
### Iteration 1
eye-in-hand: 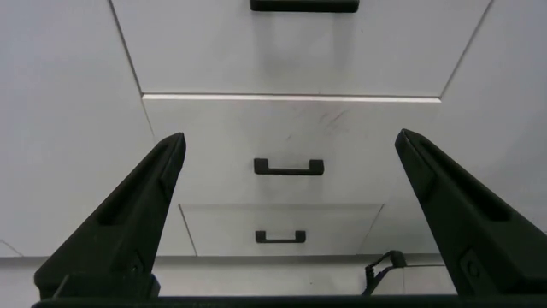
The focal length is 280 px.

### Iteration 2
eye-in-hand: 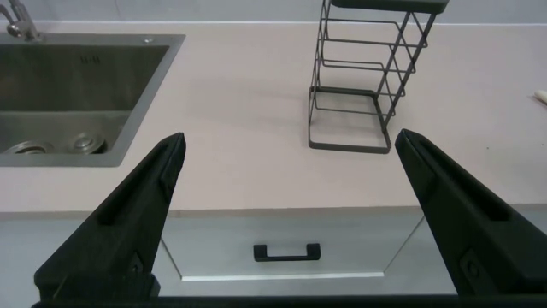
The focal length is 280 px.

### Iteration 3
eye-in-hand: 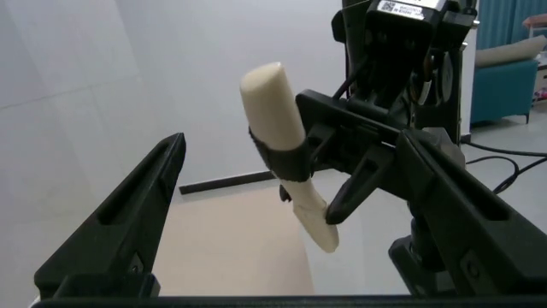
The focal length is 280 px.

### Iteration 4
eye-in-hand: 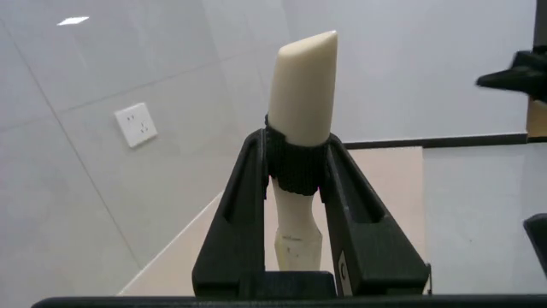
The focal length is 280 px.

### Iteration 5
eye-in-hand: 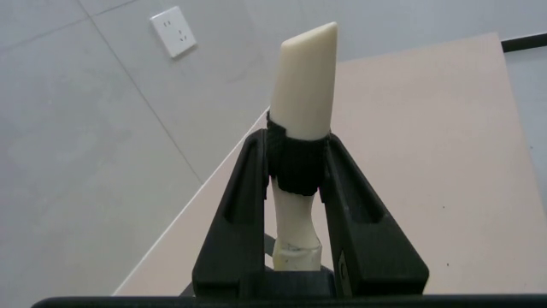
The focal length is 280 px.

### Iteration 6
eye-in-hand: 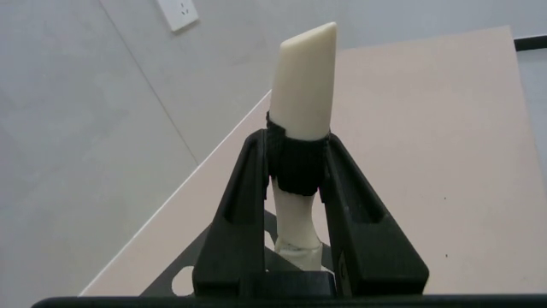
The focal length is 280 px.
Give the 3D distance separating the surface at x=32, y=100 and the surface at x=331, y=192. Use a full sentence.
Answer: Measured in 3D, the distance from the surface at x=32, y=100 to the surface at x=331, y=192 is 0.487 meters.
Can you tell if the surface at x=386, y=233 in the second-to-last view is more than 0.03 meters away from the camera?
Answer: yes
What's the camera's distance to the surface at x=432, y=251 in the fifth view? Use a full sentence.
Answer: As far as I can tell, the surface at x=432, y=251 in the fifth view is 0.344 meters from the camera.
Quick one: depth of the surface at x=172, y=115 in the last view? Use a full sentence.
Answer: The camera sees the surface at x=172, y=115 in the last view at a depth of 0.599 meters.
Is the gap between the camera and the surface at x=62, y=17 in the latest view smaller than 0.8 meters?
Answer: yes
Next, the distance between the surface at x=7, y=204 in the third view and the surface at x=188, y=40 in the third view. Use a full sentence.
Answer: The vector from the surface at x=7, y=204 in the third view to the surface at x=188, y=40 in the third view has a length of 1.220 meters.
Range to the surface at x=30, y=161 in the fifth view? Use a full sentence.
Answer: From the lens, the surface at x=30, y=161 in the fifth view is about 0.402 meters away.
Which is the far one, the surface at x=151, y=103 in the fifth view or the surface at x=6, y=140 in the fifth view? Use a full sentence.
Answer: Seen from the camera, of the surface at x=151, y=103 in the fifth view and the surface at x=6, y=140 in the fifth view the further one is the surface at x=151, y=103 in the fifth view.
